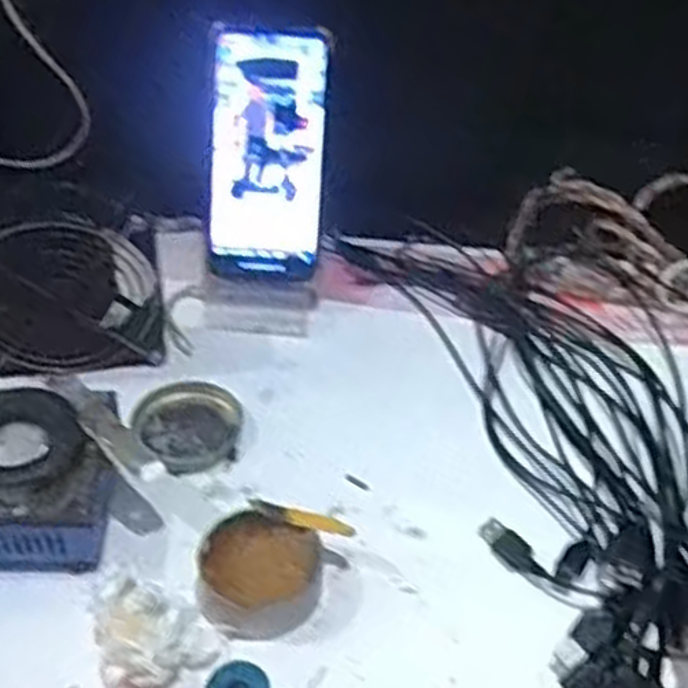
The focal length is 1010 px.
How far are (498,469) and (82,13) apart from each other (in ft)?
1.316

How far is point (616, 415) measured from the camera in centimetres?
62.2

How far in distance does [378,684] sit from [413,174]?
388mm

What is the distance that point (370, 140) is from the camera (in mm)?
741

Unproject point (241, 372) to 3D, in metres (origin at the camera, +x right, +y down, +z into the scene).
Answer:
(-0.066, 0.018, 0.651)

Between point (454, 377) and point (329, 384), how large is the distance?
8.1 centimetres

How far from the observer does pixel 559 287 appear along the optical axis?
0.709 metres

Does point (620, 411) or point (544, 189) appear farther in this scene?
point (544, 189)

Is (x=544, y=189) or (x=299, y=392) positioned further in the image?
(x=544, y=189)

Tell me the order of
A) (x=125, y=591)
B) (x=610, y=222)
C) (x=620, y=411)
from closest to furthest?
(x=125, y=591) < (x=620, y=411) < (x=610, y=222)

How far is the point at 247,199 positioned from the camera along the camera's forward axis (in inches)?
26.65

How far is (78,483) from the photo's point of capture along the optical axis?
0.531 meters

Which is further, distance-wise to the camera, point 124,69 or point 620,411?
point 124,69

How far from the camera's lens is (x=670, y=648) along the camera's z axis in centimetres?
49.8

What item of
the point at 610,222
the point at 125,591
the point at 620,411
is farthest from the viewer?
the point at 610,222

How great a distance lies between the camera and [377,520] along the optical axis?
56.7 centimetres

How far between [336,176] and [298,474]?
0.825 feet

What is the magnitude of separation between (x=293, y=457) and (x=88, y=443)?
0.414 ft

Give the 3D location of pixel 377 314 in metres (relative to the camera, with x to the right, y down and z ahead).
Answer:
(0.023, -0.020, 0.690)

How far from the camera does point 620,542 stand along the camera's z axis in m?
0.549

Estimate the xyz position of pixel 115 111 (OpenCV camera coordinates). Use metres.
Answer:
(-0.158, -0.161, 0.710)

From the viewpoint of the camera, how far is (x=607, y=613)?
0.515 metres

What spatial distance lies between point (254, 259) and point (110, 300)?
102 millimetres
